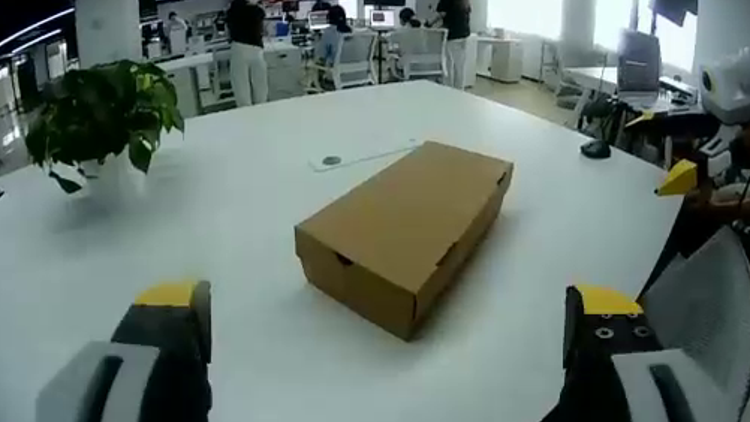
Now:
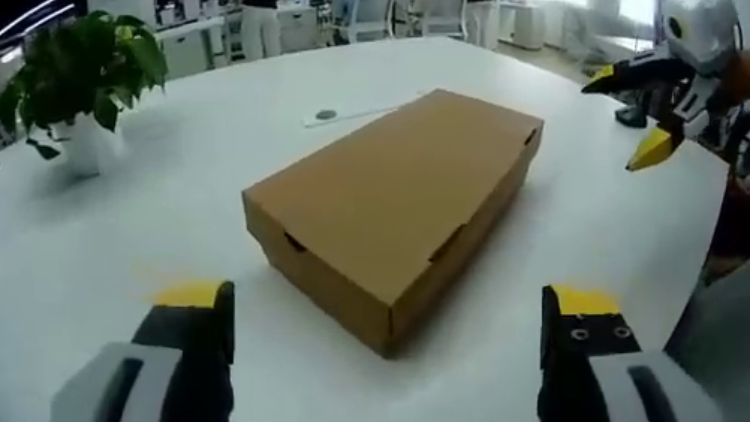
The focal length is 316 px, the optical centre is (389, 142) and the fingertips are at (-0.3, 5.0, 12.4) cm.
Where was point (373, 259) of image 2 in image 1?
[399, 267]
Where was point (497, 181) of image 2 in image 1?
[478, 211]
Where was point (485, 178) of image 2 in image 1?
[469, 211]
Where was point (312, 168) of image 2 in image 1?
[344, 208]
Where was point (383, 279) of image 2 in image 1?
[407, 278]
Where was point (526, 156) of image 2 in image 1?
[499, 192]
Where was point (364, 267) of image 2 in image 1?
[395, 271]
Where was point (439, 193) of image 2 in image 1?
[438, 222]
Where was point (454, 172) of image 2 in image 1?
[447, 208]
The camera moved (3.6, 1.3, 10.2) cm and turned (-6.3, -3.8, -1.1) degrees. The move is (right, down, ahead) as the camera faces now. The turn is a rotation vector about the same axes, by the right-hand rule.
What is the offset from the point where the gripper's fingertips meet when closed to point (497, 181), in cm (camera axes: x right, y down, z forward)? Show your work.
Match in image 1: (478, 211)
Lens distortion: small
Without the rotation = (478, 211) rotated by (6.3, 3.8, 1.1) degrees = (498, 178)
Shift in y = 178 − 181 = -3 px, too small to triangulate
Estimated depth ≈ 24.6 cm
Right of the camera ≈ 8.9 cm
Down from the camera ≈ 3.2 cm
From the fingertips = (right, down, depth) − fingertips = (8.9, 3.2, 24.6) − (-0.3, 5.0, 12.4) = (9.2, -1.8, 12.2) cm
Is that point where the fingertips would close? no
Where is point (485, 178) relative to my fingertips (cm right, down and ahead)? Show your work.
Match in image 1: (469, 211)
Lens distortion: small
Without the rotation = (469, 211) rotated by (6.3, 3.8, 1.1) degrees = (489, 178)
Shift in x = 489 − 485 = 4 px, too small to triangulate
Estimated depth ≈ 24.9 cm
Right of the camera ≈ 7.9 cm
Down from the camera ≈ 3.0 cm
From the fingertips = (right, down, depth) − fingertips = (7.9, 3.0, 24.9) − (-0.3, 5.0, 12.4) = (8.2, -2.0, 12.5) cm
Is that point where the fingertips would close? no
